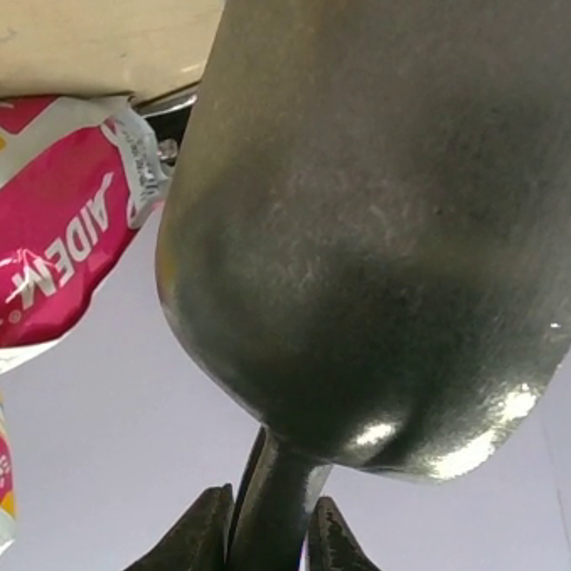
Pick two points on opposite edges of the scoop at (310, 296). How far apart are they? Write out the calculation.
Real size ≈ 5.4 cm
Opposite edges: (158, 242), (546, 381)
Size in the image = √((546 − 158)² + (381 − 242)²) = 412 px
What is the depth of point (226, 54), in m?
0.093
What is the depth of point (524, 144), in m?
0.082
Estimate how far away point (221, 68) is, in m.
0.093
